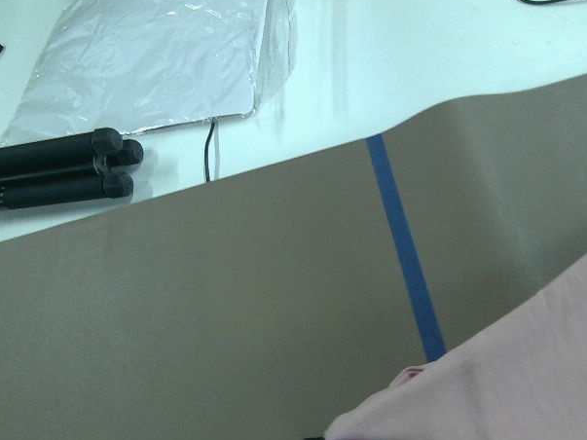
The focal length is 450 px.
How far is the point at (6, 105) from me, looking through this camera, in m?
Approximately 0.617 meters.

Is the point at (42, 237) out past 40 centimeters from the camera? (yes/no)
No.

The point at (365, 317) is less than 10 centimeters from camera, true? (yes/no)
No.

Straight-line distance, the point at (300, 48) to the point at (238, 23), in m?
Approximately 0.094 meters.

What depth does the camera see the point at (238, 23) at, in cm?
Approximately 54.3 centimeters.

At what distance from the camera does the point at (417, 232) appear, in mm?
Approximately 249 millimeters.

